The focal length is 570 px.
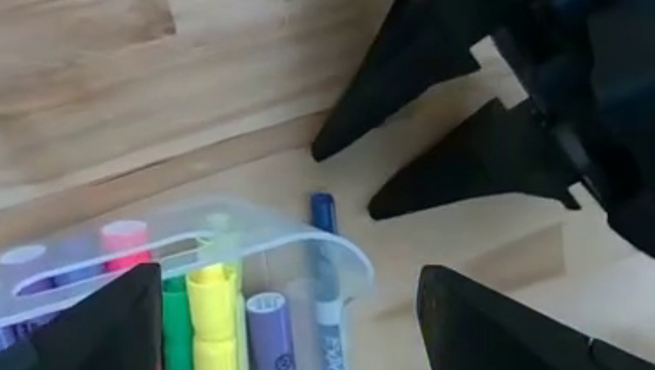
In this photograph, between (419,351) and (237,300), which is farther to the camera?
(419,351)

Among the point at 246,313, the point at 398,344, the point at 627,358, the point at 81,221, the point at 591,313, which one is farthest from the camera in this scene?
the point at 591,313

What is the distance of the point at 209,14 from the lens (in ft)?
0.691

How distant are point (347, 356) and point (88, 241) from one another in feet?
0.456

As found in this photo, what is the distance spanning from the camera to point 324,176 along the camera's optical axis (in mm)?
249

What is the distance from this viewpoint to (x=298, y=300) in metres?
0.259

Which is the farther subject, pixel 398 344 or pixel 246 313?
pixel 398 344

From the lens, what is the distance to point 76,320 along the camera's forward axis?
7.3 centimetres

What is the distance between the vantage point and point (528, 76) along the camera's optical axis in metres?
0.227

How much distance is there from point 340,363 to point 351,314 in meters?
0.026

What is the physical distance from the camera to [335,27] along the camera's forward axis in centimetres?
23.4

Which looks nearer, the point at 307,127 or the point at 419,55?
the point at 419,55

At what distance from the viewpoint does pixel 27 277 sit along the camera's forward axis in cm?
18.6

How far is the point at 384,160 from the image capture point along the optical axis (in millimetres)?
259

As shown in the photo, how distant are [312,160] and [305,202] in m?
0.019

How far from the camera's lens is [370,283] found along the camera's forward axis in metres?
0.273

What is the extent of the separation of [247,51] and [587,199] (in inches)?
7.97

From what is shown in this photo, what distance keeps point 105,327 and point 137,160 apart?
15.0 cm

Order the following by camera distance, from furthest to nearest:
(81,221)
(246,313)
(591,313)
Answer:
(591,313), (246,313), (81,221)

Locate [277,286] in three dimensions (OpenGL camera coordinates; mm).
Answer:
(-23, -45, -252)

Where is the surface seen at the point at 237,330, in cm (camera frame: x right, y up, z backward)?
(-3.5, -5.6, -21.4)

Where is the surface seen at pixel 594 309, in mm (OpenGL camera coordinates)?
(150, -71, -343)

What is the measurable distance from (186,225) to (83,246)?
0.040 m
